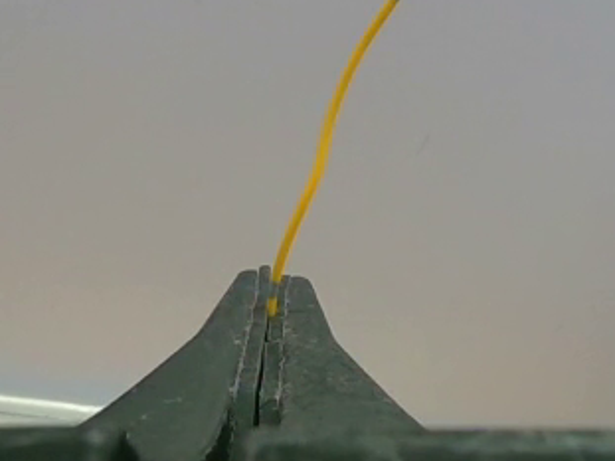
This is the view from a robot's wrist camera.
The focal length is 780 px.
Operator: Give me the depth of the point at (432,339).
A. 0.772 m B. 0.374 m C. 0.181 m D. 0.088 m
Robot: A
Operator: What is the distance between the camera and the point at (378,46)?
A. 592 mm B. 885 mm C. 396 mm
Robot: A
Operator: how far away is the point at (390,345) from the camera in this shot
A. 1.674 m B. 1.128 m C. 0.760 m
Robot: C
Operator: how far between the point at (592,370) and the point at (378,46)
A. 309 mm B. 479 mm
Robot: B
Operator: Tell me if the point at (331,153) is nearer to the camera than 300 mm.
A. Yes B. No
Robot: B
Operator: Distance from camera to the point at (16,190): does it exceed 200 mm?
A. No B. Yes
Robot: B
